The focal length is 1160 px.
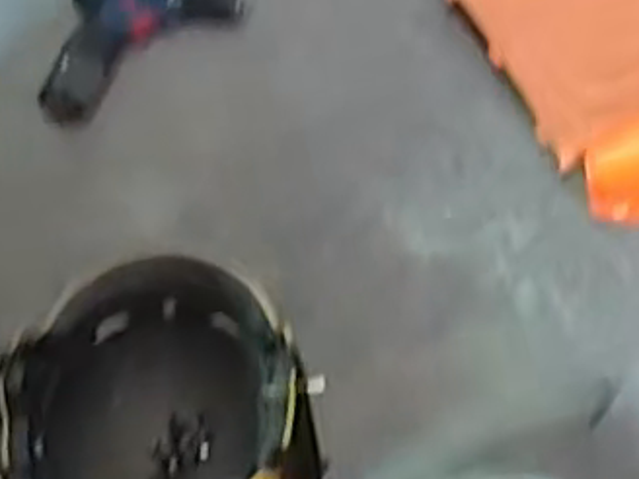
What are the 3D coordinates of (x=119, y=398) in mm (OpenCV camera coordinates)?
(-158, 126, 932)

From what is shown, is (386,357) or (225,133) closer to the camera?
(386,357)

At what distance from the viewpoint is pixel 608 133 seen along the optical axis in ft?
3.516

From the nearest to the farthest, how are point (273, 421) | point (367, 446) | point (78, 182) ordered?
1. point (273, 421)
2. point (367, 446)
3. point (78, 182)

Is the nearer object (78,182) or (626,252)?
(626,252)

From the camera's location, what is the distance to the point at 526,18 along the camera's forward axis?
1.107 meters

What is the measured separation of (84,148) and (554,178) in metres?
0.457

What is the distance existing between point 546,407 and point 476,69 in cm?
36.6

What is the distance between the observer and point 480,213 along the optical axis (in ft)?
3.481

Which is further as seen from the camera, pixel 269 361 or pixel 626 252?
pixel 626 252

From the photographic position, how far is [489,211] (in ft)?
3.476

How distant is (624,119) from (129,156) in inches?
18.90

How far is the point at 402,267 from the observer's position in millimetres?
1043

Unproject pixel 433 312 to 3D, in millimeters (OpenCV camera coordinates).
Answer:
(100, 64, 1014)

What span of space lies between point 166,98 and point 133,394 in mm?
361

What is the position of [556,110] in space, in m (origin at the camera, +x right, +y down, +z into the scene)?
(0.222, -0.121, 1.071)

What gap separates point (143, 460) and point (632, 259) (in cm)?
45.3

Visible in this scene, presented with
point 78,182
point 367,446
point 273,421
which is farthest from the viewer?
point 78,182

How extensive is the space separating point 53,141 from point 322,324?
340 millimetres

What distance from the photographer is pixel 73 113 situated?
1165mm

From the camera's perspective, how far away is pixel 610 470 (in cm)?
92.7

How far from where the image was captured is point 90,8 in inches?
48.11

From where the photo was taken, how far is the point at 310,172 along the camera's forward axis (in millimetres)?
1120
